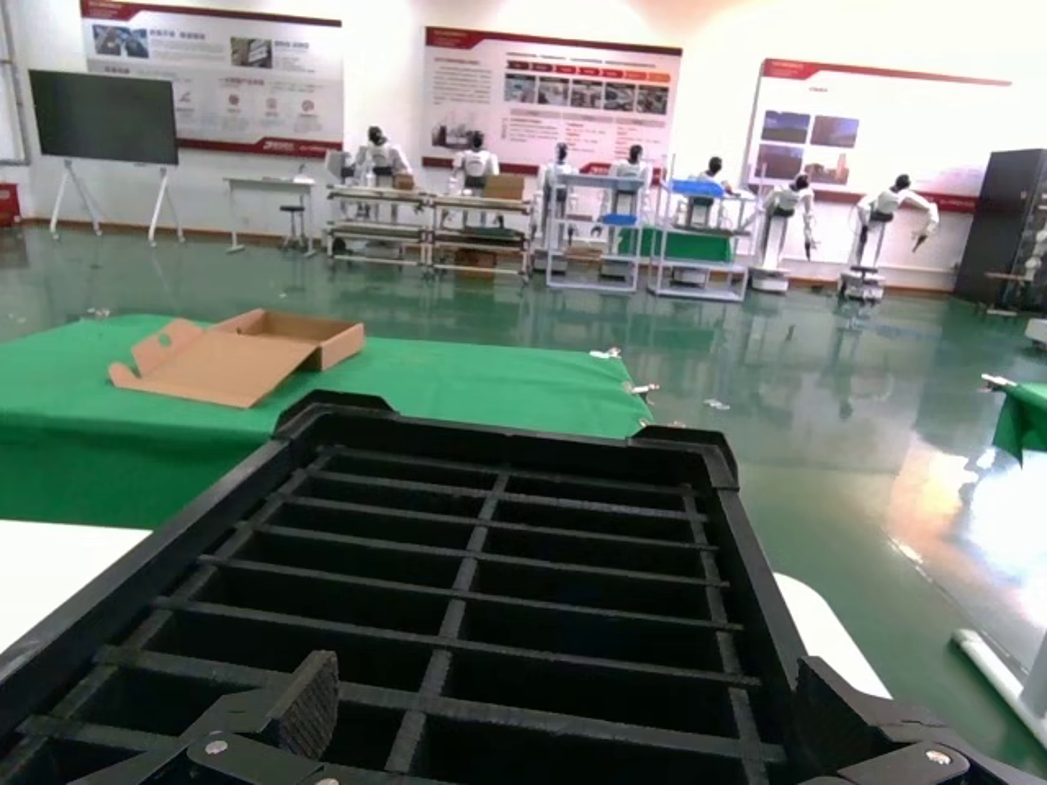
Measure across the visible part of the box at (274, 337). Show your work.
Real size ≈ 28.3 cm
Endpoints: (213, 330), (362, 349)
Apparent size = √((362 - 213)² + (349 - 330)²) = 150 px
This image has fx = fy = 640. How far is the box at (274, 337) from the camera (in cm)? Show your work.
Distance from the camera = focal length × real size / apparent size = 640 × 28.3 / 150 = 120.7 cm
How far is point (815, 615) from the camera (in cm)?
56.9
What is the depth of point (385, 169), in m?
6.882
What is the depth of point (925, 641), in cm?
204.3
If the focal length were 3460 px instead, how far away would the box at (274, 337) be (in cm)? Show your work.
Distance from the camera = focal length × real size / apparent size = 3460 × 28.3 / 150 = 652.8 cm
